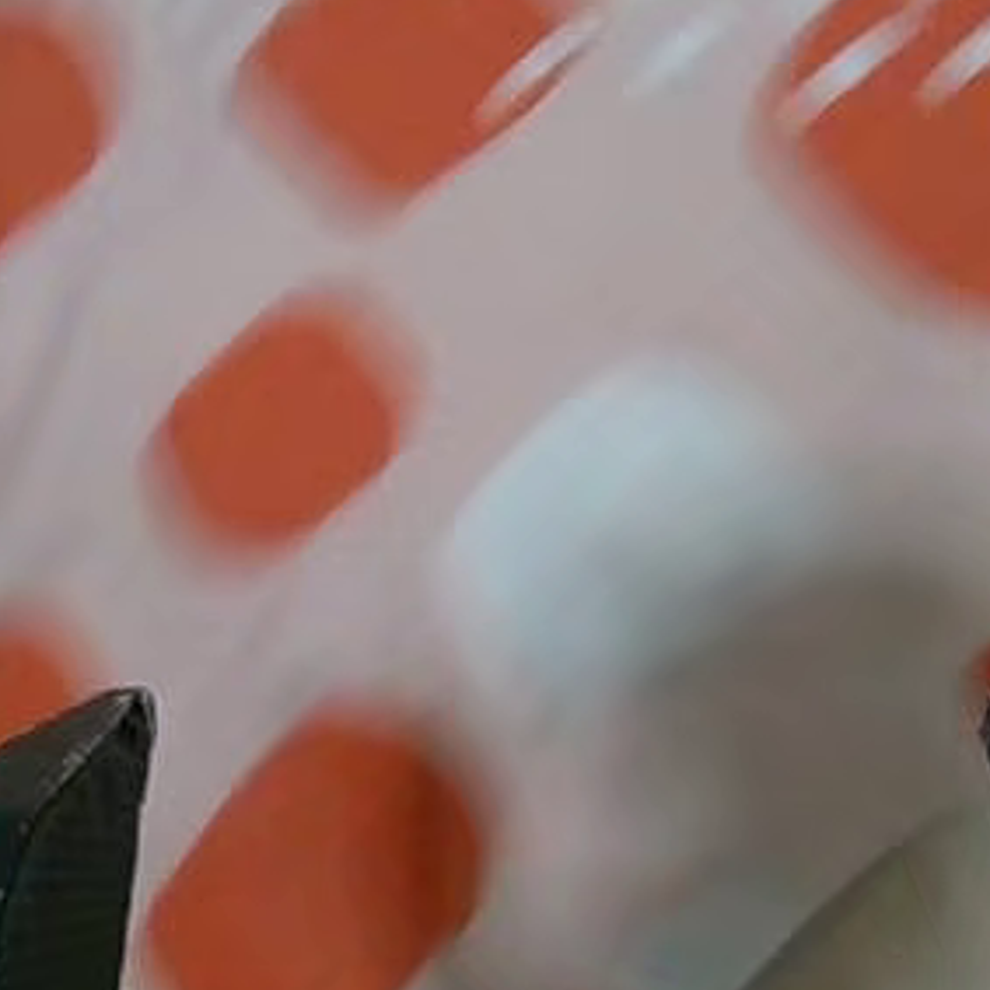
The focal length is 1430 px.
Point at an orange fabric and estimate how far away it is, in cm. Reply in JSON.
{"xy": [334, 872], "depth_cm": 20.3}
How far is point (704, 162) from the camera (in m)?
0.196
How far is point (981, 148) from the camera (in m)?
0.191
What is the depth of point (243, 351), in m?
0.207
